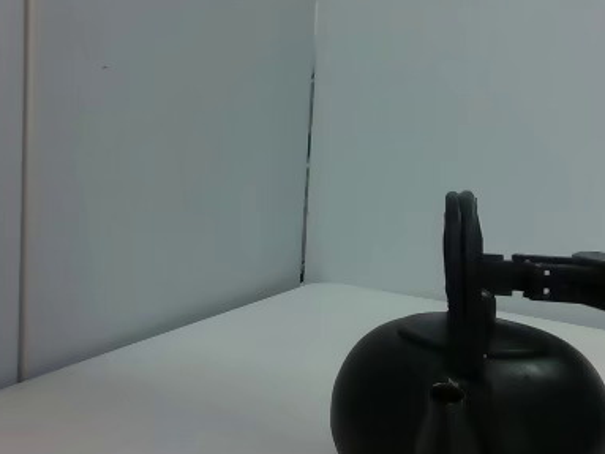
- Identify whichever of point 330,285 and the teapot at 476,432 lies farther from the camera.
- Point 330,285.
